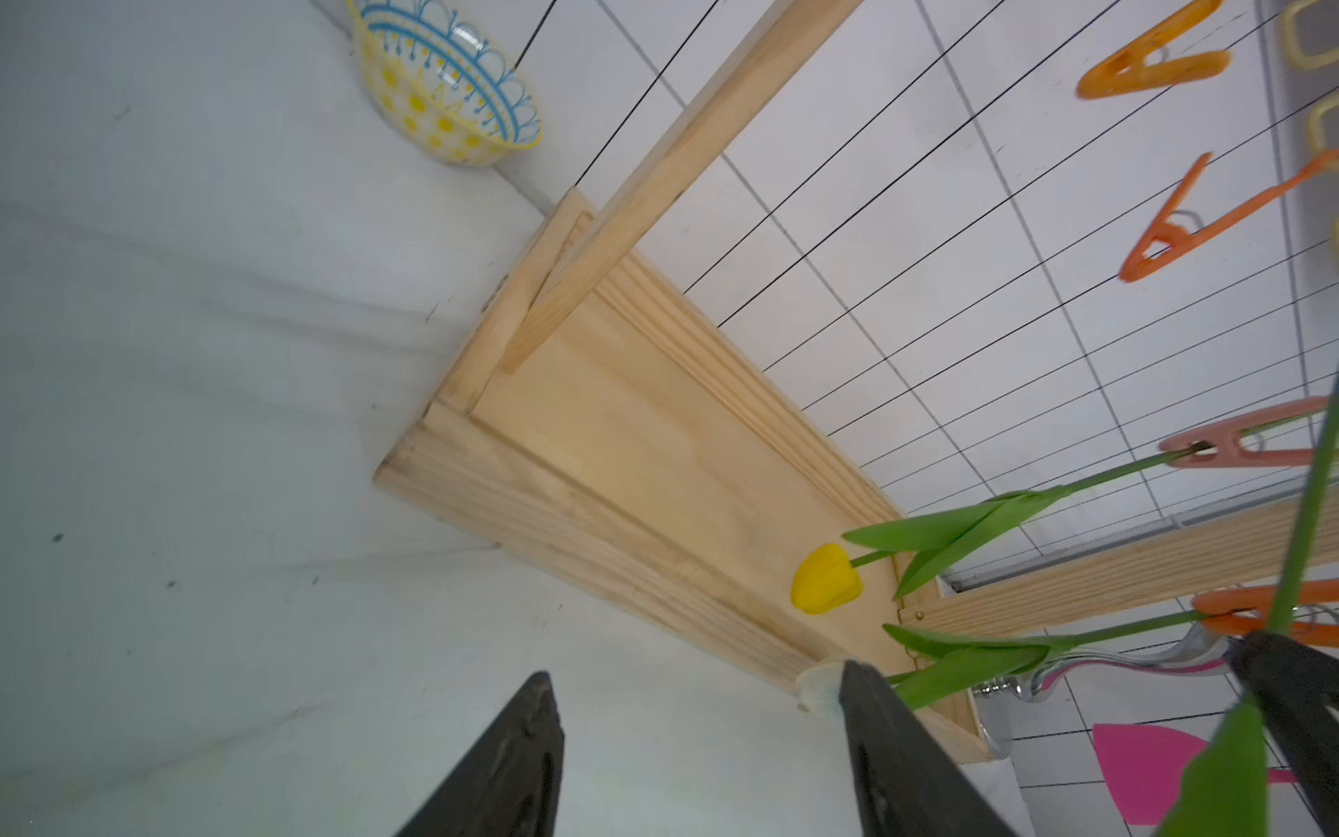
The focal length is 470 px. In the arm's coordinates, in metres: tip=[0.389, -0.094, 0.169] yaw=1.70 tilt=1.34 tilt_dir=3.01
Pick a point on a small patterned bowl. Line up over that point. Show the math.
Small patterned bowl: at (434, 109)
Going straight down, the gripper lands at: (385, 774)
Gap right in the image ~ -0.114 m (measured parallel to the ground, though from here the point appears right of the landing spot)
Gap up in the image ~ 0.283 m
Image right, in the arm's axes = (cos(yaw), sin(yaw)) = (cos(1.70), sin(1.70)) = (-0.129, 0.992)
Image up, in the arm's axes = (-sin(yaw), cos(yaw)) = (-0.992, -0.129)
Move = gap right * image right + gap up * image up = -0.114 * (-0.129, 0.992) + 0.283 * (-0.992, -0.129) = (-0.266, -0.150) m
Target = tip + move = (0.389, -0.094) + (-0.266, -0.150) = (0.123, -0.244) m
Distance to move = sqrt((-0.266)**2 + (-0.150)**2) = 0.305 m
Lined up before the move (within 0.02 m)? 0.305 >= 0.02, so no
